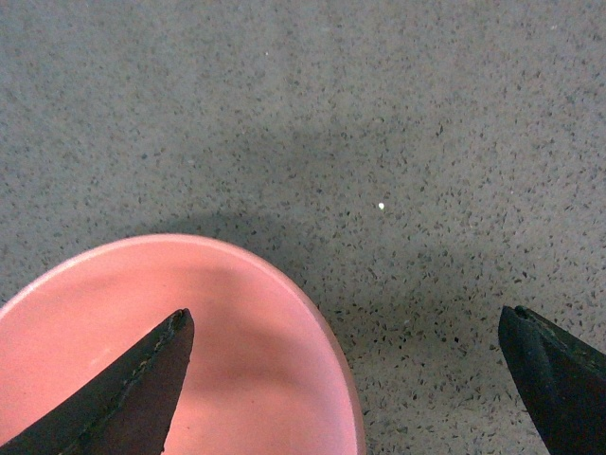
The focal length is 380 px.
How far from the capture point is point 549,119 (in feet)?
0.62

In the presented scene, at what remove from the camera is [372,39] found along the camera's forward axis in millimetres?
224

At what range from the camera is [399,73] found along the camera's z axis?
0.695 feet

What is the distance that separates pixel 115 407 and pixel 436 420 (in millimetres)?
122

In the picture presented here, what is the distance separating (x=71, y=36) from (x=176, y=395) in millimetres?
272

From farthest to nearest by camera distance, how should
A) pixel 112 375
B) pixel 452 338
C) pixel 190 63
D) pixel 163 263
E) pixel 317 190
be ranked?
pixel 190 63
pixel 317 190
pixel 452 338
pixel 163 263
pixel 112 375

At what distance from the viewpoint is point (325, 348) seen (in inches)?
4.37

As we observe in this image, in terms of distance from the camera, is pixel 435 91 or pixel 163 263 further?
pixel 435 91

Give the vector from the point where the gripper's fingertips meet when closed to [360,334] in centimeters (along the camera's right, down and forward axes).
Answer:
(1.6, 2.1, 6.0)

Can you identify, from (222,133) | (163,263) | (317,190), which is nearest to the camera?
(163,263)

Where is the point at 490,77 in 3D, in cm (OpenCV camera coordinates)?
(10.2, -8.4, 20.4)

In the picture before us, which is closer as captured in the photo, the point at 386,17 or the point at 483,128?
the point at 483,128

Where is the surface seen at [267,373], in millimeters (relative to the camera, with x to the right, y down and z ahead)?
(-15, 59, 157)

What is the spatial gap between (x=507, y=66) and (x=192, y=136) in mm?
178

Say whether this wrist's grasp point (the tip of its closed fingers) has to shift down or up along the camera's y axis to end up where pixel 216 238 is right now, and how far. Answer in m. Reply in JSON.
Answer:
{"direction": "up", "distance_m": 0.019}

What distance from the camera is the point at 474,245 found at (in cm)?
16.9

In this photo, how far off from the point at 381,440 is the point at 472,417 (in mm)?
36

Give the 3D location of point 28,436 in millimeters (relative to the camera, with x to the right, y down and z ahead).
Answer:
(-45, 33, 61)

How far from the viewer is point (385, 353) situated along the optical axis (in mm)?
156

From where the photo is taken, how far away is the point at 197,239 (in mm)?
125

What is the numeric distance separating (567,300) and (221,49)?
0.754 feet

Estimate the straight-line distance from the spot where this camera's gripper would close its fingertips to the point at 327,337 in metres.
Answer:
0.01

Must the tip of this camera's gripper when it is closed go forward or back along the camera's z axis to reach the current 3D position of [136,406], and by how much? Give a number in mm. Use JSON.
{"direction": "back", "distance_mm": 26}

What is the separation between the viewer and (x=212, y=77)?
8.93 inches

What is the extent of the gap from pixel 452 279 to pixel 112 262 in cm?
13.6

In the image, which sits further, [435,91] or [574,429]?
[435,91]

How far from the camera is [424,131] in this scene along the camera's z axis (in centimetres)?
19.6
